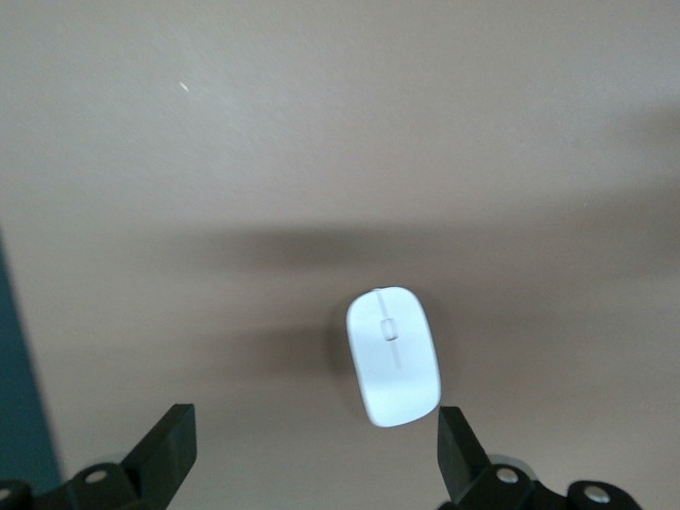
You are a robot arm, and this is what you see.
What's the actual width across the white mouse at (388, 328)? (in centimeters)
Looks like 6.0 centimeters.
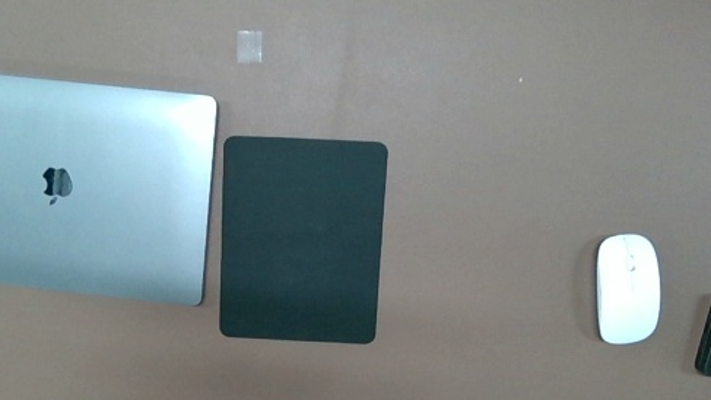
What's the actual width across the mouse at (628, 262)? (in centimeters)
Looks like 6.2 centimeters.
